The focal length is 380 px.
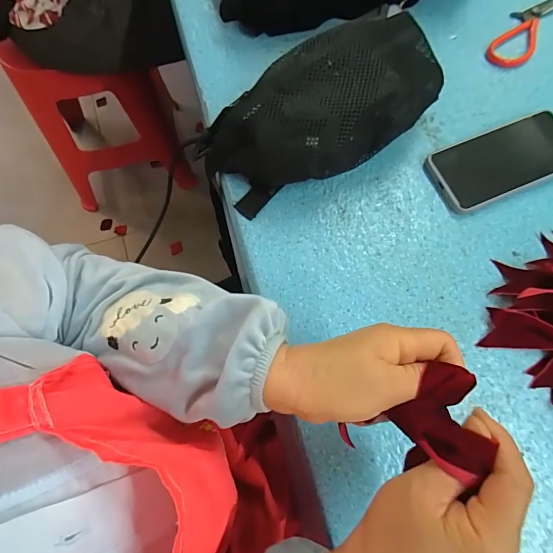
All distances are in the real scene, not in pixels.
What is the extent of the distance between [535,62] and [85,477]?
24.34 inches

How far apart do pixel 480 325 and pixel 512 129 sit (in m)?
0.230

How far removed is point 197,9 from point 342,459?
552 mm

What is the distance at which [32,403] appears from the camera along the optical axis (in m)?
0.193

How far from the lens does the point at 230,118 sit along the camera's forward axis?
366 millimetres

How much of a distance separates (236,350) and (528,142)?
0.400 metres

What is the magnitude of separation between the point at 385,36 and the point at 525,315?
0.319m

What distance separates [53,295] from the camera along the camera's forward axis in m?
0.273

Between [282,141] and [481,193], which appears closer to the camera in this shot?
[282,141]

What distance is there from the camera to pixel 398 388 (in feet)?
0.759

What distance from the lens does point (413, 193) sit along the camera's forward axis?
410mm

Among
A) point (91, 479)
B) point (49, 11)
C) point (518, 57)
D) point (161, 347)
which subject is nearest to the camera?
point (91, 479)

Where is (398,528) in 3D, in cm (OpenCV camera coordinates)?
(6.7, 13.9, 20.8)

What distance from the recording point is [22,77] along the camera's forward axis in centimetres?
75.9

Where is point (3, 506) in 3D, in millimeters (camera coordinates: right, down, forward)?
(-123, 104, 169)

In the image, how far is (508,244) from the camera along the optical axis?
1.285 ft

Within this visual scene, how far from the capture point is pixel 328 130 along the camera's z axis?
345 mm

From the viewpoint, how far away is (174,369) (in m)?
0.259

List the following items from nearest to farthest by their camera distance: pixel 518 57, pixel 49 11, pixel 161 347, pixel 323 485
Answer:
pixel 161 347
pixel 323 485
pixel 518 57
pixel 49 11

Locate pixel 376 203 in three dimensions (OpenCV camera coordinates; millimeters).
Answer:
(108, -80, 407)

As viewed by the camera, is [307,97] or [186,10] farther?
[186,10]

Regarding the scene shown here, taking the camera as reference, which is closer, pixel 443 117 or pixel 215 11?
pixel 443 117

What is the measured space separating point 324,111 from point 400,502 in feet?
1.012
